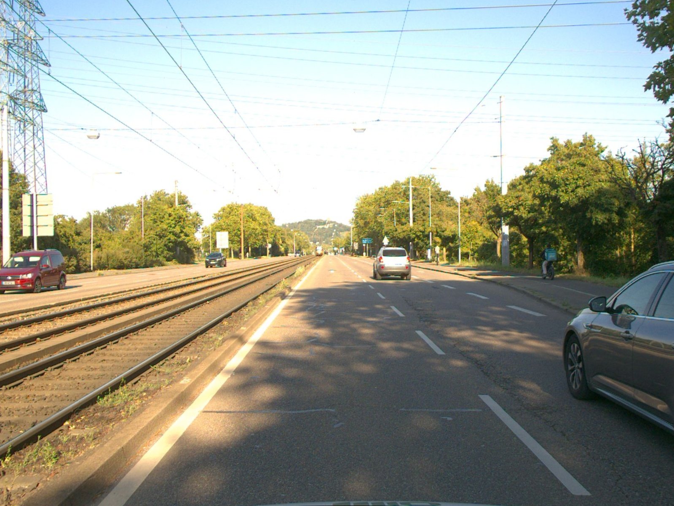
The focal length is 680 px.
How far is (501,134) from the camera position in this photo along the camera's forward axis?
1851 inches

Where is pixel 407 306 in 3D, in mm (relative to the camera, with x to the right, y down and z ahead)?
(2000, 1447, 19177)

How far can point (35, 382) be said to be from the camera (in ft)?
29.7

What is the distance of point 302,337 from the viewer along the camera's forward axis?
40.9 ft

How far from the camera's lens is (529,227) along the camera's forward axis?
3989 centimetres

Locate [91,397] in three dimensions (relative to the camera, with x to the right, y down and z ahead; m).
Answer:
(-2.94, 1.65, 8.23)

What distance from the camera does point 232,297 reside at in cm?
2616

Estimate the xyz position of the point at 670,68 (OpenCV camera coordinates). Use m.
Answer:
(5.41, -2.84, 10.89)

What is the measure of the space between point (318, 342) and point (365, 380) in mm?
3527

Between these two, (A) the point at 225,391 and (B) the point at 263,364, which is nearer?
(A) the point at 225,391

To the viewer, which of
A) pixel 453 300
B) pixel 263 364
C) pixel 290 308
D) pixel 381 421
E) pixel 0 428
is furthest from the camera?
pixel 453 300

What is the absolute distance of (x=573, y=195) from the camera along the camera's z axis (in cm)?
2926

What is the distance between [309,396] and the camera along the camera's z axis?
7.56m

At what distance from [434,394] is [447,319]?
8276 millimetres

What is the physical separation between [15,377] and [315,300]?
41.2ft

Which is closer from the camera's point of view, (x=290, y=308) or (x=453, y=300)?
(x=290, y=308)

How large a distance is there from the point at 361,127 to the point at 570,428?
3204 centimetres

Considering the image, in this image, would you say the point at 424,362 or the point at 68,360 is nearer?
the point at 424,362

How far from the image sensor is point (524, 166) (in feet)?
165

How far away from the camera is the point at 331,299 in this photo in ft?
72.8

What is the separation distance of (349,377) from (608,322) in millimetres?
3264

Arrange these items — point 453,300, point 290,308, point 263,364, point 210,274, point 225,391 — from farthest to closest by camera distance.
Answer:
point 210,274, point 453,300, point 290,308, point 263,364, point 225,391

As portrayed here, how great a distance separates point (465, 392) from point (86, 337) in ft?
26.8
